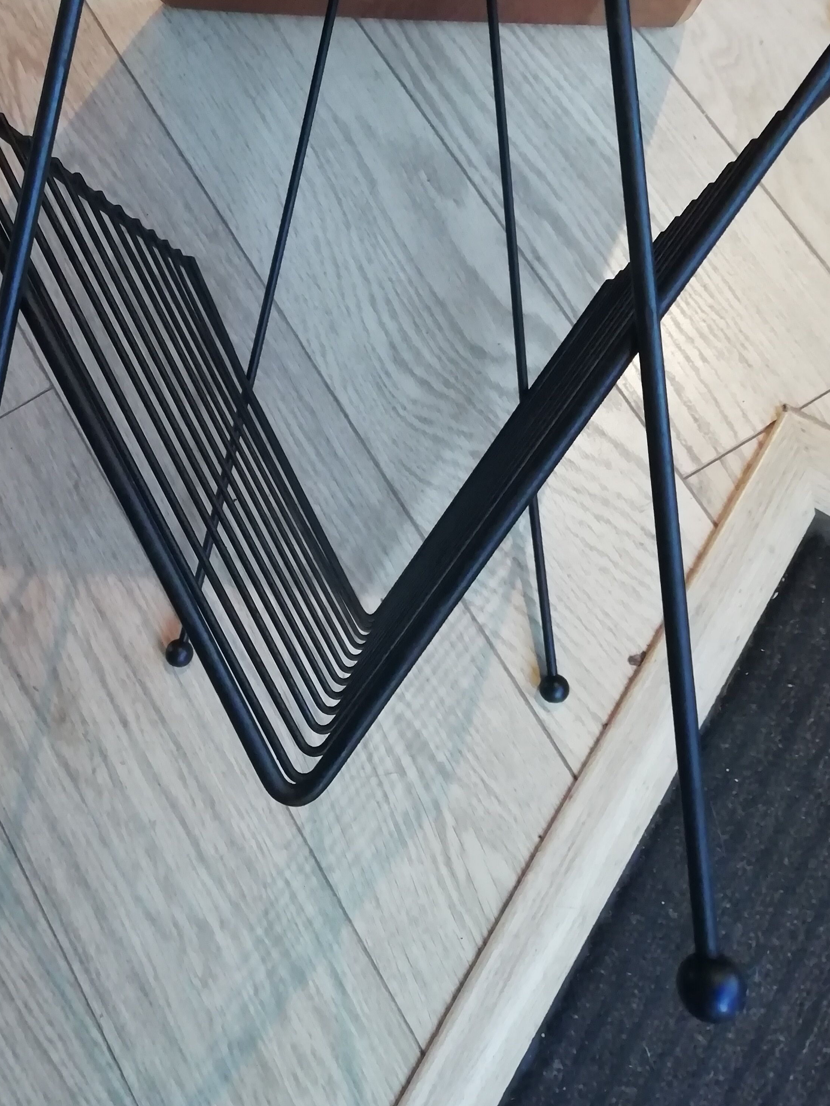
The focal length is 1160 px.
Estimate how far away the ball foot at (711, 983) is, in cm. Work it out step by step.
Edges: (711, 956), (711, 1023)
Real size ≈ 2.1 cm
Apparent size = 1023 - 956 = 67 px
Depth = focal length · real size / apparent size = 1160 · 2.1 / 67 = 36.4 cm
